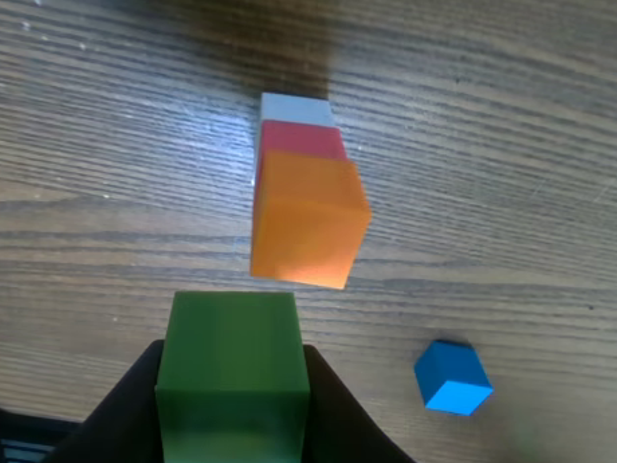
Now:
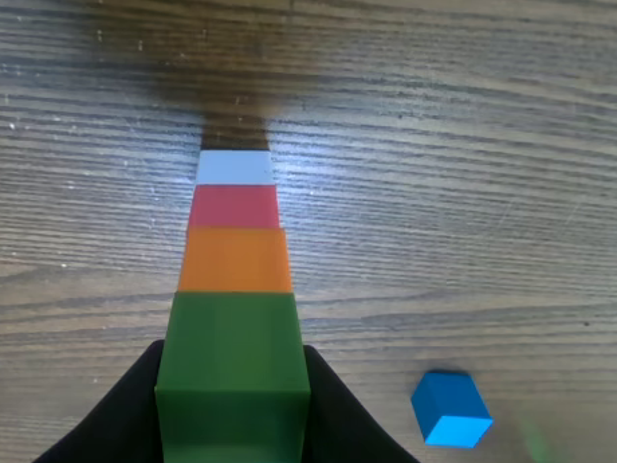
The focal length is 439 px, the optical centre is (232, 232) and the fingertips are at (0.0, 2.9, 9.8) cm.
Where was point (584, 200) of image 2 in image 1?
[612, 184]
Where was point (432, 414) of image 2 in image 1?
[435, 382]
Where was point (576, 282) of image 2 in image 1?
[589, 265]
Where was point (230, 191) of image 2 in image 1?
[299, 129]
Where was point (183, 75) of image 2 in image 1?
[259, 15]
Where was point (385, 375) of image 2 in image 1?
[395, 340]
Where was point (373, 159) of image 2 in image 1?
[424, 120]
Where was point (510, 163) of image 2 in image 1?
[551, 139]
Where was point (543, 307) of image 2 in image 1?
[555, 287]
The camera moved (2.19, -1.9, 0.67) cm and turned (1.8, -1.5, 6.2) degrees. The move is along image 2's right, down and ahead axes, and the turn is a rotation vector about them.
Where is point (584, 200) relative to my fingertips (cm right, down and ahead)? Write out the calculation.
Same point in image 1: (612, 184)
Lens distortion: small
Without the rotation = (612, 184) rotated by (-1.8, 1.5, -6.2) degrees = (624, 155)
Shift in y = 155 - 200 = -45 px
Pixels from centre = 155 - 232 = -77 px
Depth = (focal length × move down - pixels from centre × move ahead) / shift = (439 × (-1.9) - (-77) × 0.67) / (-45) = (-834.1 - (-51.59)) / (-45) = -782.51 / (-45) = 17.4 cm
Right of the camera ≈ 14.1 cm
Down from the camera ≈ -1.3 cm
Offset = (right, down, depth) - fingertips = (14.1, -1.3, 17.4) - (0.0, 2.9, 9.8) = (14.1, -4.2, 7.6) cm
Between the fingers? no
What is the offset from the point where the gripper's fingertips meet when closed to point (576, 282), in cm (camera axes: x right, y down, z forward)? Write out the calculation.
Same point in image 1: (589, 265)
Lens distortion: small
Without the rotation = (589, 265) rotated by (-1.8, 1.5, -6.2) degrees = (611, 239)
Shift in y = 239 - 282 = -43 px
Pixels from centre = 239 - 232 = 7 px
Depth = (focal length × move down - pixels from centre × move ahead) / shift = (439 × (-1.9) - 7 × 0.67) / (-43) = (-834.1 - 4.69) / (-43) = -838.79 / (-43) = 19.5 cm
Right of the camera ≈ 15.5 cm
Down from the camera ≈ 2.2 cm
Offset = (right, down, depth) - fingertips = (15.5, 2.2, 19.5) - (0.0, 2.9, 9.8) = (15.5, -0.7, 9.7) cm
Between the fingers? no
